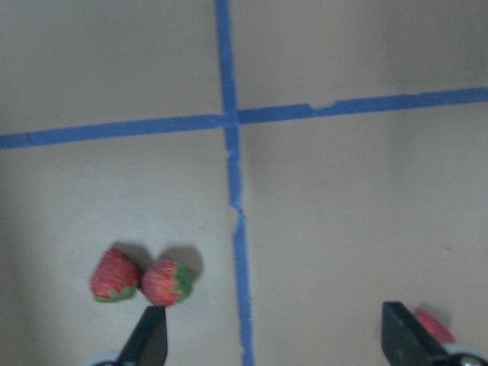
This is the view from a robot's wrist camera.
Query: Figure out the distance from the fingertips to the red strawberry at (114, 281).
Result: 117 mm
